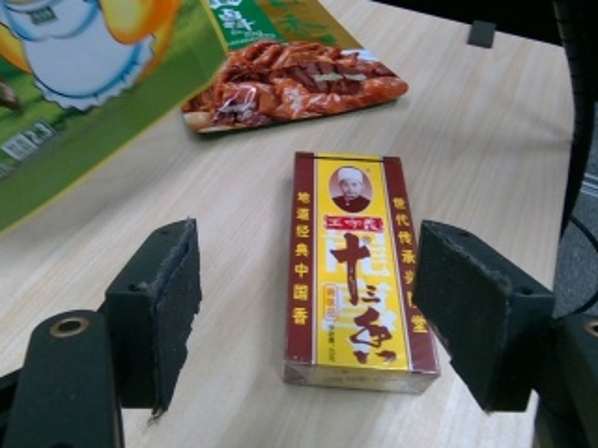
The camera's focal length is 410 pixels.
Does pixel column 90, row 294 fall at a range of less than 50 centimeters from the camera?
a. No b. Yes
b. Yes
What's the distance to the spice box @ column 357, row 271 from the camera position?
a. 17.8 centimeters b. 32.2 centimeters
a. 17.8 centimeters
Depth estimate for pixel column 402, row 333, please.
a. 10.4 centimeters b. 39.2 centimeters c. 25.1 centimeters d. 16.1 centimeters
d. 16.1 centimeters
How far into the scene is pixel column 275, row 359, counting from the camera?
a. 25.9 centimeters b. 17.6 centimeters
b. 17.6 centimeters
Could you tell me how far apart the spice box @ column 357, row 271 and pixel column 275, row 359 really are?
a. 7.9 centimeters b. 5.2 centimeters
b. 5.2 centimeters
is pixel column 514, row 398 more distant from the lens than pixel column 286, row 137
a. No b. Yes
a. No
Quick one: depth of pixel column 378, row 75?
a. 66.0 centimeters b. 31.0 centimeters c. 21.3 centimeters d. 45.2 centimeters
b. 31.0 centimeters
